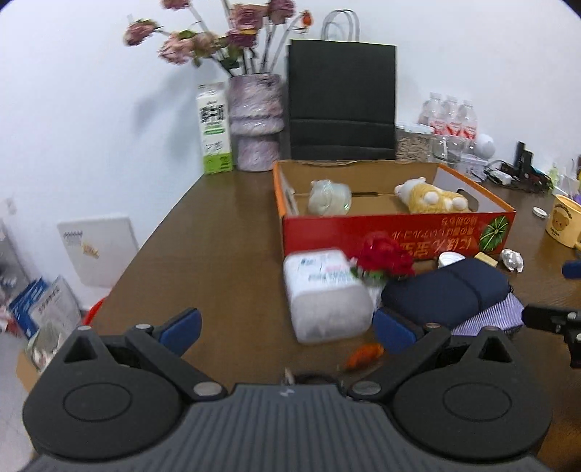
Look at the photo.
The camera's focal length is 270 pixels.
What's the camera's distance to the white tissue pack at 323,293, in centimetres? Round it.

21 cm

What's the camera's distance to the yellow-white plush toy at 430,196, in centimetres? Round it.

36 cm

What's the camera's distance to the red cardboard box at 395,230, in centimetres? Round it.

27 cm

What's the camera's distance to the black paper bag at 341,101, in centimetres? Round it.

55 cm

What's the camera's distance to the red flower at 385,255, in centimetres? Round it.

22 cm

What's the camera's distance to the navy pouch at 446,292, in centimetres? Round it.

20 cm

